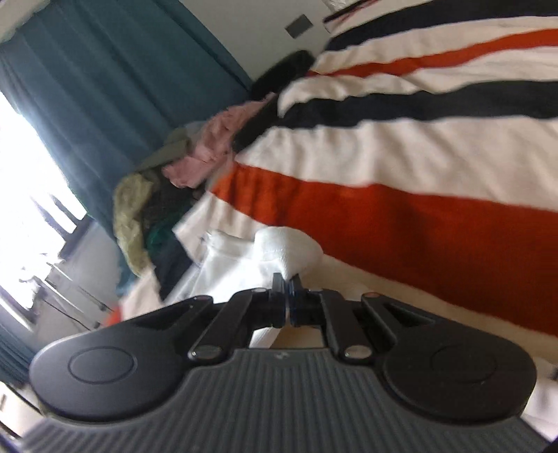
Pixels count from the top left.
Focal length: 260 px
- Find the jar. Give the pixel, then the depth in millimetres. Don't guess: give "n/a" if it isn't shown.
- n/a
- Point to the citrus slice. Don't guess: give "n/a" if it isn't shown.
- n/a
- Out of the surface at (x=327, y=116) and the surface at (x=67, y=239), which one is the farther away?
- The surface at (x=67, y=239)
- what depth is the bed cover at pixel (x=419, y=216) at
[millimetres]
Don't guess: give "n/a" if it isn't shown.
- Approx. 191 mm
